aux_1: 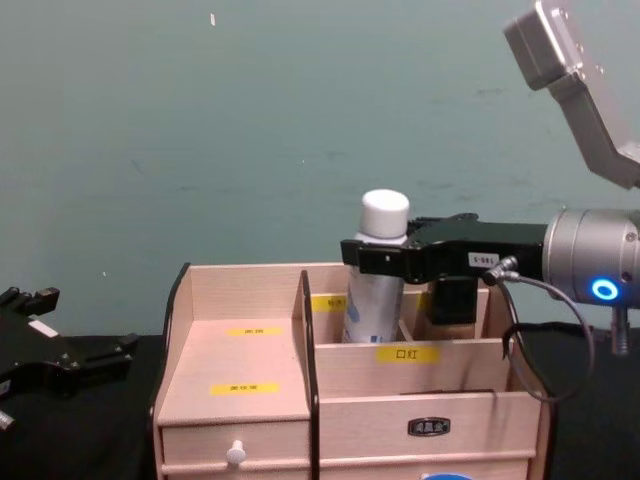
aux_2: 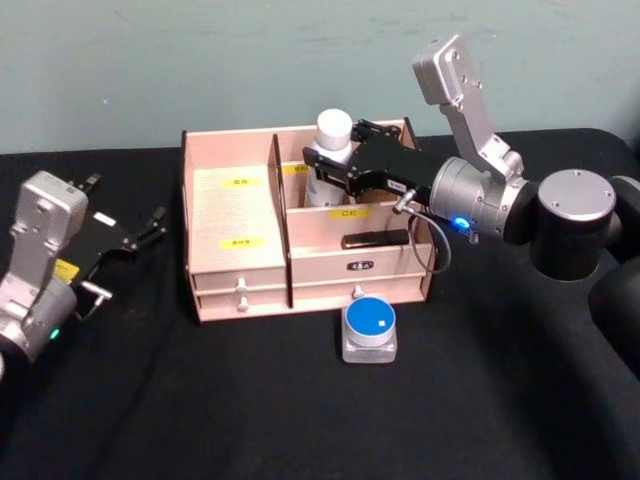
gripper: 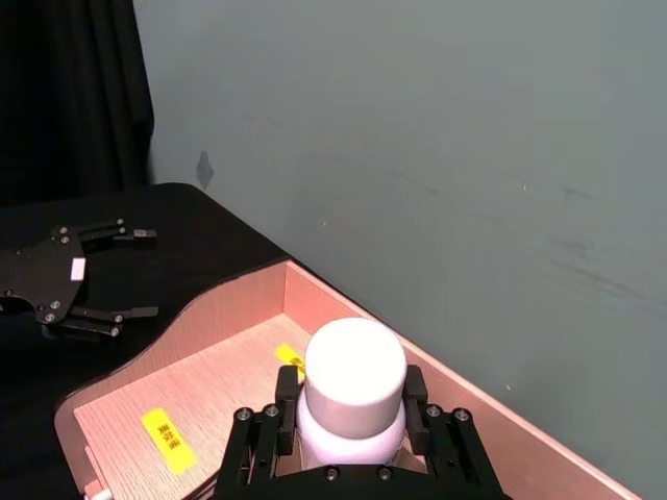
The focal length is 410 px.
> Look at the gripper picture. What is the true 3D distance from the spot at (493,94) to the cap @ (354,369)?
It's about 29.9 centimeters.
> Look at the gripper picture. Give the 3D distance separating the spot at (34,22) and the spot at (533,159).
Just about 90.9 centimeters.
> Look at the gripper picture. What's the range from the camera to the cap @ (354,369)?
It's about 13.1 centimeters away.
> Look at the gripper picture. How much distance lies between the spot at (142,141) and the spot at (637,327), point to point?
My estimate is 97.1 centimeters.
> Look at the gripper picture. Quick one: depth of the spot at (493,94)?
Maybe 34.2 centimeters.
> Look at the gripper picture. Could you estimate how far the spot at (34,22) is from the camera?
The camera is 76.3 centimeters from the spot at (34,22).
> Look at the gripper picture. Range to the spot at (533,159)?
33.4 centimeters, roughly.
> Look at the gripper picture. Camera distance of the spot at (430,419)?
It's roughly 13.8 centimeters from the lens.
